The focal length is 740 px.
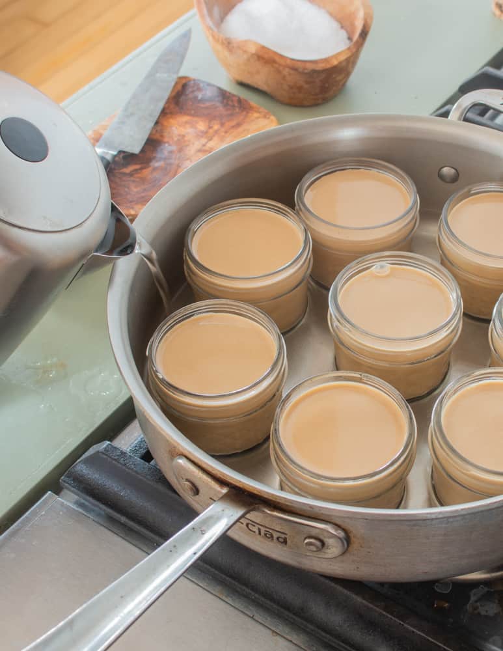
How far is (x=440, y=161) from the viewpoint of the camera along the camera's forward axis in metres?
0.67

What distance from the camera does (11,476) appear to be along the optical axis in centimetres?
58

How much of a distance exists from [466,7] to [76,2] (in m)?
0.96

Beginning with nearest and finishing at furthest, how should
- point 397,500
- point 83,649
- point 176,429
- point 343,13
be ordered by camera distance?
point 83,649
point 176,429
point 397,500
point 343,13

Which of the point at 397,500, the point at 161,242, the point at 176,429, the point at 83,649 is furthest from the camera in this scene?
the point at 161,242

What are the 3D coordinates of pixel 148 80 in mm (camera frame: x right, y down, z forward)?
(-118, -280, 847)

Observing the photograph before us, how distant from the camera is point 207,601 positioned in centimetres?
50

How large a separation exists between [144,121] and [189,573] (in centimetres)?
50

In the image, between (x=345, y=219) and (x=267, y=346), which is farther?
(x=345, y=219)

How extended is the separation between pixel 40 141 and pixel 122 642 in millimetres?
325

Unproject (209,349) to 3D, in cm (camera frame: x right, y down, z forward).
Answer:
(-3, 2, 55)

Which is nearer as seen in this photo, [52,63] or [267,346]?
[267,346]

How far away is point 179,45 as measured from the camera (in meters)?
0.86

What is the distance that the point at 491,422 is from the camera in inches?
19.6

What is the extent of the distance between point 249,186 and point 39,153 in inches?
10.1

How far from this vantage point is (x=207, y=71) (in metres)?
0.94

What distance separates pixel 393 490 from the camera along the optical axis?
48cm

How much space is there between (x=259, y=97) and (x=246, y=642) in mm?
636

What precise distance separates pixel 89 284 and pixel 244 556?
32 centimetres

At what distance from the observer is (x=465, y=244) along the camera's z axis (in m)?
0.60

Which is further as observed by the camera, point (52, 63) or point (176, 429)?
point (52, 63)

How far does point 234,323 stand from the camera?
57 centimetres

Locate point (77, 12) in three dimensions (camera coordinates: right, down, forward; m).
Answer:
(-0.38, -0.68, 1.60)
